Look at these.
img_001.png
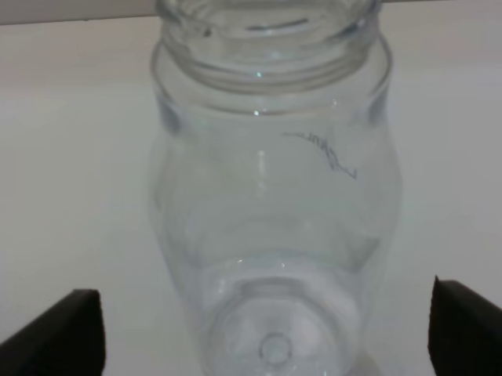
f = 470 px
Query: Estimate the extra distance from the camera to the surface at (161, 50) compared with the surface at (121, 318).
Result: 145 millimetres
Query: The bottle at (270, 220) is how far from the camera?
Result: 237 millimetres
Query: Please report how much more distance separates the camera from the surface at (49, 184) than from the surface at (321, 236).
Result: 43 millimetres
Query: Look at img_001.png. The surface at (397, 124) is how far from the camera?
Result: 288 millimetres
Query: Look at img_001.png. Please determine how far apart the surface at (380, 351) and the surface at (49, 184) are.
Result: 197 millimetres
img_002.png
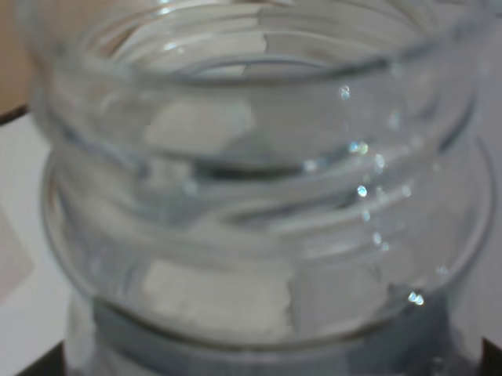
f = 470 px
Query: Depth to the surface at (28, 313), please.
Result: 235 millimetres
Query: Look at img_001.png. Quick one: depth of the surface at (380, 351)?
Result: 190 millimetres
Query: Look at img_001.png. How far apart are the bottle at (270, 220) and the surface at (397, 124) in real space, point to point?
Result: 110 millimetres
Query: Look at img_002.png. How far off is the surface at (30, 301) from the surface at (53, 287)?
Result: 12 millimetres
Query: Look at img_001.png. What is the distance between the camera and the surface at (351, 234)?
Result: 230 millimetres
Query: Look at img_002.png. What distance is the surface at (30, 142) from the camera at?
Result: 212 millimetres
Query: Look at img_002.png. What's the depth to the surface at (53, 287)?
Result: 241 millimetres
